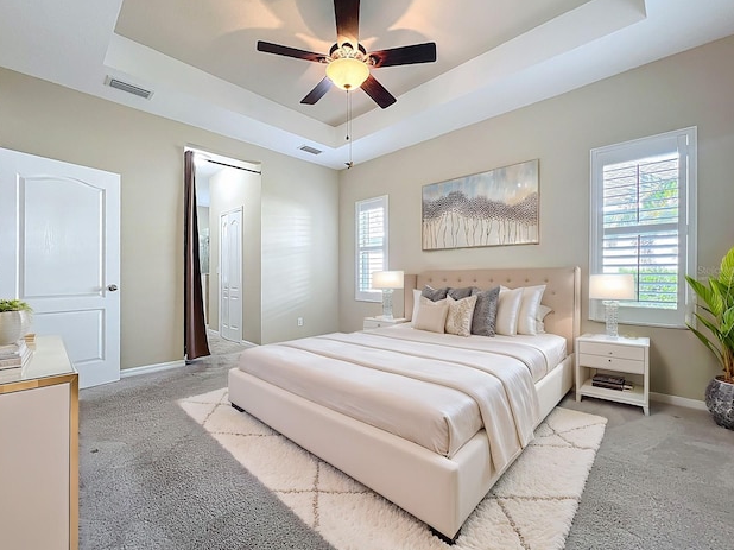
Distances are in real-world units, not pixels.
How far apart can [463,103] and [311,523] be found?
3.83 m

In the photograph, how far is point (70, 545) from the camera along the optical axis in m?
1.23

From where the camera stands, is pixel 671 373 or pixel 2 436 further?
pixel 671 373

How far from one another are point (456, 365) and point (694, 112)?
2.91 metres

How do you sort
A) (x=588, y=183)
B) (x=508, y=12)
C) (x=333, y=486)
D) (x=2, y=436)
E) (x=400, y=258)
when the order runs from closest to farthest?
1. (x=2, y=436)
2. (x=333, y=486)
3. (x=508, y=12)
4. (x=588, y=183)
5. (x=400, y=258)

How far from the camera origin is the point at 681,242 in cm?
289

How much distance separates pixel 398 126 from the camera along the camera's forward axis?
4217 mm

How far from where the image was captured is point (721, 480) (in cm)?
190

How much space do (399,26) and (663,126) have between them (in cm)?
241

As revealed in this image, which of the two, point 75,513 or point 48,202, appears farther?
point 48,202

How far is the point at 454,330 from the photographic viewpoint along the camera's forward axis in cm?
329

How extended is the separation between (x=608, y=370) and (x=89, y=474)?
378cm

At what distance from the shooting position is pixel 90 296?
3.42 meters

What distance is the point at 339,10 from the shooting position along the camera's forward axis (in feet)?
7.87

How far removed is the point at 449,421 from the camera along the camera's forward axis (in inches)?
59.3

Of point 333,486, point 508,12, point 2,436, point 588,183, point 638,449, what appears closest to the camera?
point 2,436

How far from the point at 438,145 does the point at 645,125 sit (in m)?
2.14

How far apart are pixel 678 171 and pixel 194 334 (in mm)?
5209

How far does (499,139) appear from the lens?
3.97m

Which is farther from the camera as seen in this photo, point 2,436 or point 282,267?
point 282,267

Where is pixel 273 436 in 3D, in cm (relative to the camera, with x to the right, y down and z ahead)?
(-64, 111, 239)

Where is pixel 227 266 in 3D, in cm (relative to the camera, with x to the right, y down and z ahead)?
(-251, -15, 622)

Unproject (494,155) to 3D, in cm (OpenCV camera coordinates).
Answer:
(147, -138, 401)
